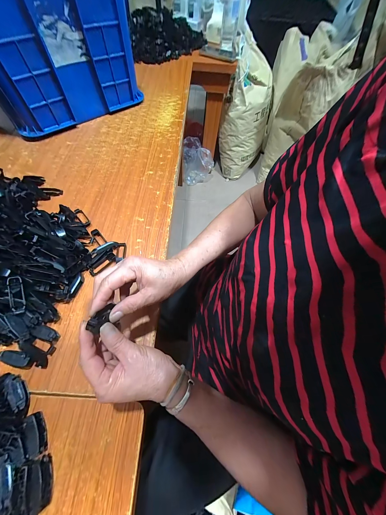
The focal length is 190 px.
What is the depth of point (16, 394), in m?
0.263
